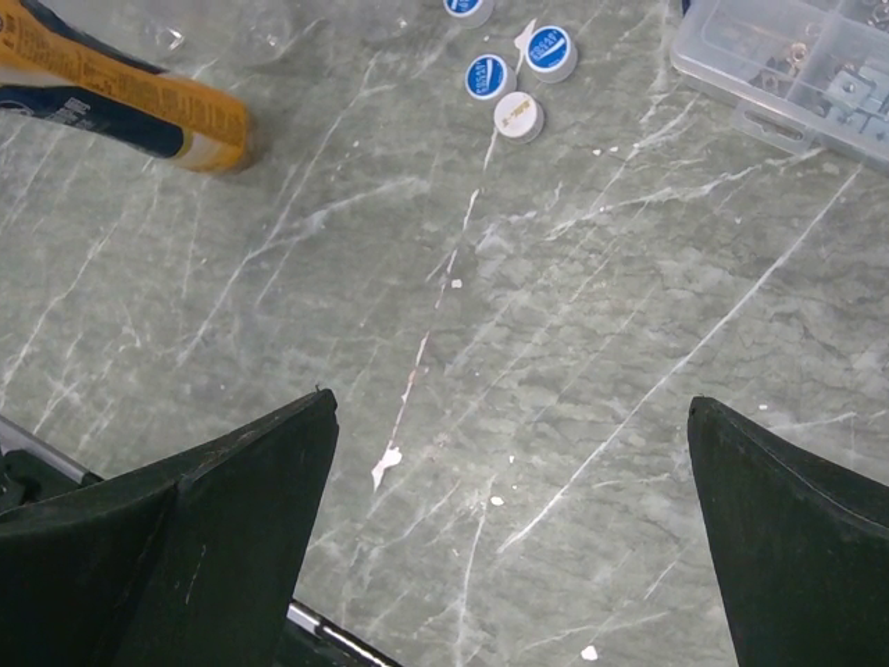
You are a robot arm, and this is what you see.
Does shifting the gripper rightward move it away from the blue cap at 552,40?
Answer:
Nope.
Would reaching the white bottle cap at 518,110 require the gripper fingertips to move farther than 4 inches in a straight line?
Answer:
Yep.
